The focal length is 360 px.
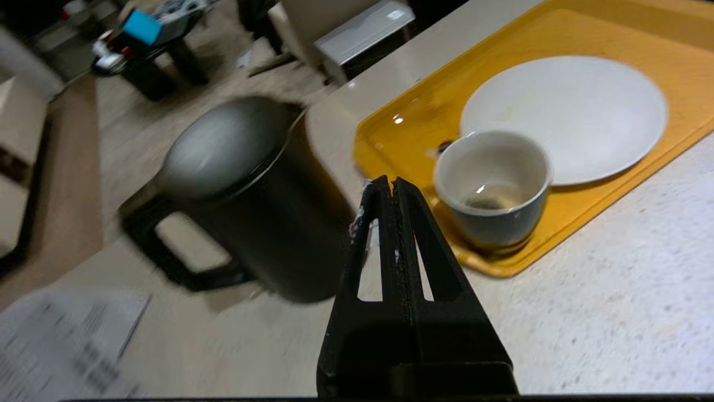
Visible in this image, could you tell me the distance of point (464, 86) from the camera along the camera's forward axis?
519 mm

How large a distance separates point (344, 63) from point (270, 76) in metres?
0.786

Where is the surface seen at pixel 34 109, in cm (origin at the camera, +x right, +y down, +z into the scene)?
(-263.8, -78.6, 296.2)

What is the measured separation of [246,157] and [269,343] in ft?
0.693

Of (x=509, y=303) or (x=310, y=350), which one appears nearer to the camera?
(x=509, y=303)

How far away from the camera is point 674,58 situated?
0.429m

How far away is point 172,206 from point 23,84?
168.97 inches

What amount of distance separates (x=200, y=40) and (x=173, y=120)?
1027 mm

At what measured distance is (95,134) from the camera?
8.821 ft

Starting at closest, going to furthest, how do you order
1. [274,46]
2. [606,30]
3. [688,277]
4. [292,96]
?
1. [688,277]
2. [606,30]
3. [292,96]
4. [274,46]

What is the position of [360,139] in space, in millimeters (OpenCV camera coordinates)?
(3, -89, 490)

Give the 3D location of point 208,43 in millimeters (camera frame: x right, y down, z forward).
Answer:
(-1205, -1304, 2922)

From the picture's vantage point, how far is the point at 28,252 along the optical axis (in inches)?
82.51

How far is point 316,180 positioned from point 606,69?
37.5 centimetres

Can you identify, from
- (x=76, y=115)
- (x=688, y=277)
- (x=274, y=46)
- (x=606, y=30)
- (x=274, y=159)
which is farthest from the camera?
(x=76, y=115)

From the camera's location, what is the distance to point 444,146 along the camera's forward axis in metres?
0.462

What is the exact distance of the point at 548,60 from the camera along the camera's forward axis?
46.8 cm

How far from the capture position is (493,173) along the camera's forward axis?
0.356 metres

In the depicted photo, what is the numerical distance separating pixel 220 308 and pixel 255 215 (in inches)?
7.84

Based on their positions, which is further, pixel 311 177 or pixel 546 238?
pixel 546 238

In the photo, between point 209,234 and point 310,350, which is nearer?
point 209,234

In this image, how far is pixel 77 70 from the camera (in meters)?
3.667

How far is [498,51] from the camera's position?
53.8 centimetres
